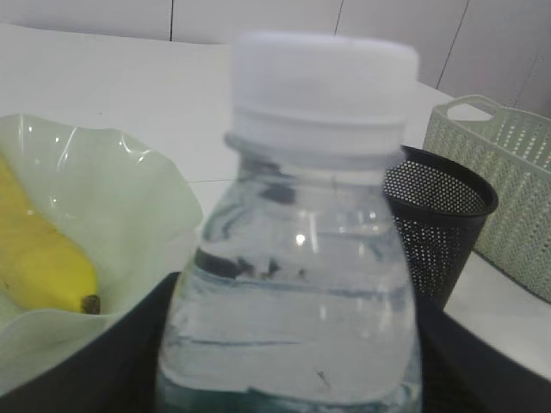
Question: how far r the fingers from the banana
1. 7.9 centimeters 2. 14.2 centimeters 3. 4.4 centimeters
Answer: 2

